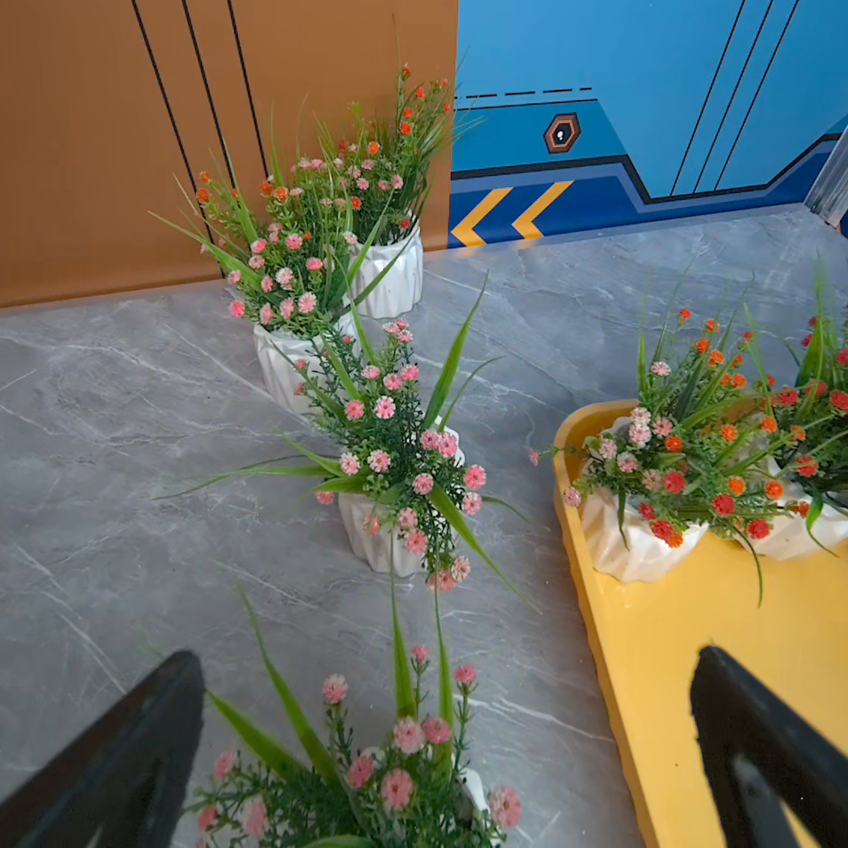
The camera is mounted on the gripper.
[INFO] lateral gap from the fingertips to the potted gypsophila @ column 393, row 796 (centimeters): 1.9 left
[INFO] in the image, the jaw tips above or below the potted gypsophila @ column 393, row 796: above
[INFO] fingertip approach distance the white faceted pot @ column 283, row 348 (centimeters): 31.0
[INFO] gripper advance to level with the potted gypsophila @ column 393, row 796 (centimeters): 3.1
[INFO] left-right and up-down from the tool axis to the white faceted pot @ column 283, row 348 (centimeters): 13.3 left, 6.4 down
